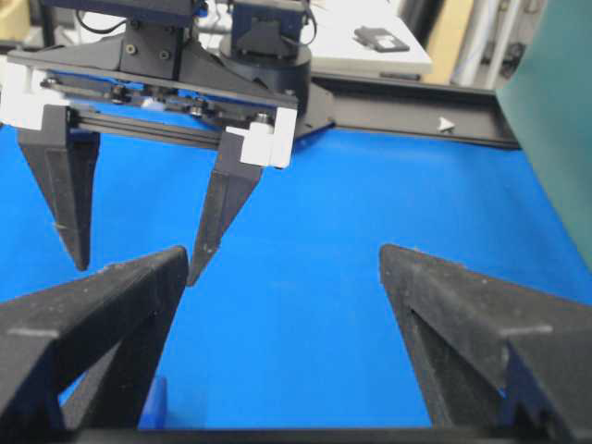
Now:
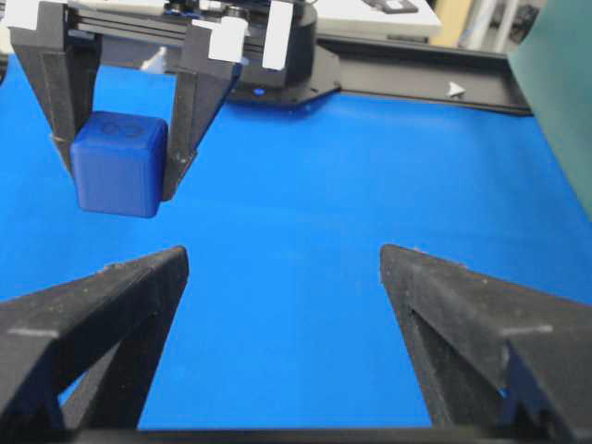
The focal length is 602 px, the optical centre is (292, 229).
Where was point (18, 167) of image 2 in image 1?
[20, 201]
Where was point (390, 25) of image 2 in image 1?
[383, 63]
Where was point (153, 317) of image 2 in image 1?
on the gripper
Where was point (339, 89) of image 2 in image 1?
[333, 124]
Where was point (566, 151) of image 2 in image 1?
[554, 183]
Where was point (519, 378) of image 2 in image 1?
on the gripper
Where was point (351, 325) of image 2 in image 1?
[345, 353]
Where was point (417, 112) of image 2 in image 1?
[409, 146]
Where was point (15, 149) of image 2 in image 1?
[18, 183]
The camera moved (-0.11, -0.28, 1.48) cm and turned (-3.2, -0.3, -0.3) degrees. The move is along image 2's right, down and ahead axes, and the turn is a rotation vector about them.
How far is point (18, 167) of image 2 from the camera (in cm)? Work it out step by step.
Same point in image 1: (20, 201)
Lens distortion: small
With the camera's turn undone = (20, 201) rotated by (3.2, 0.3, 0.3) degrees = (23, 166)
Parallax in x = 23 - 18 = 5 px, too small to triangulate
Estimated depth ≈ 57.5 cm
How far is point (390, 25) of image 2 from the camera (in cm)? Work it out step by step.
Same point in image 1: (383, 63)
Lens distortion: small
With the camera's turn undone = (383, 63) rotated by (3.2, 0.3, 0.3) degrees = (389, 27)
Parallax in y = 27 - 25 = 2 px, too small to triangulate
Estimated depth ≈ 105.0 cm
